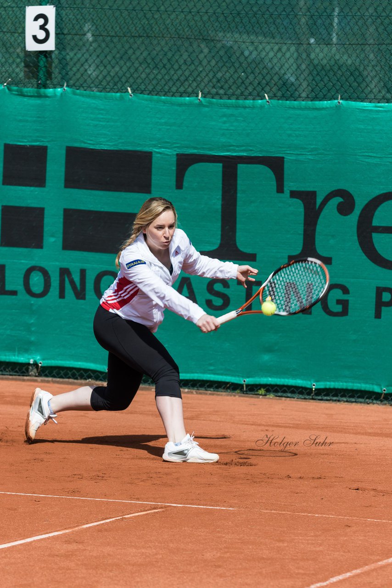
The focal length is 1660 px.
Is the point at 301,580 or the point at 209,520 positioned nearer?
the point at 301,580

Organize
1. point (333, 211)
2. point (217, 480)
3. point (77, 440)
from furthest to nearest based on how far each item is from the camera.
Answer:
point (333, 211) → point (77, 440) → point (217, 480)

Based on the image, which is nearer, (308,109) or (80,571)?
(80,571)

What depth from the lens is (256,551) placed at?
20.0 ft

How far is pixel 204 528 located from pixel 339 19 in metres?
9.67

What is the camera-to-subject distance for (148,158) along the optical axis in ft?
49.8

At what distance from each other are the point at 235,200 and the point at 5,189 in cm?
233

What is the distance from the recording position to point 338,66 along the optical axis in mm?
16187

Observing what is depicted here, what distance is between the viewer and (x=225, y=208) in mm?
14828

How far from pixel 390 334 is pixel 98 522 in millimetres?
7639

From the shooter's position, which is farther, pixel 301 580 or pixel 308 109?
pixel 308 109

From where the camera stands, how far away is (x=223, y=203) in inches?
584

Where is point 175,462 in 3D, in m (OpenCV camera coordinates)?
(-0.12, 0.95, 9.38)

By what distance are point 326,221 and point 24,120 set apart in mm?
3164

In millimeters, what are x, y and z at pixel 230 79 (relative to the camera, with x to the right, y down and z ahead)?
(407, -2557, 19766)

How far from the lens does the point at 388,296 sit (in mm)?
14195

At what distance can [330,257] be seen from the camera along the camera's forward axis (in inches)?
566

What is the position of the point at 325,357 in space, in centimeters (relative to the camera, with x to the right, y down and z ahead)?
(113, 55, 1441)

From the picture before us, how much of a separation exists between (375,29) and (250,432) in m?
5.16

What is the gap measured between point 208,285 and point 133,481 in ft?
21.3

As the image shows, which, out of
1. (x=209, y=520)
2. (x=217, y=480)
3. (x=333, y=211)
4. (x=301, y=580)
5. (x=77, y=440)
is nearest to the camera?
(x=301, y=580)

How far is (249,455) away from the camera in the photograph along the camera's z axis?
10.1 m

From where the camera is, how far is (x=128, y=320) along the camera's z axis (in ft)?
31.3
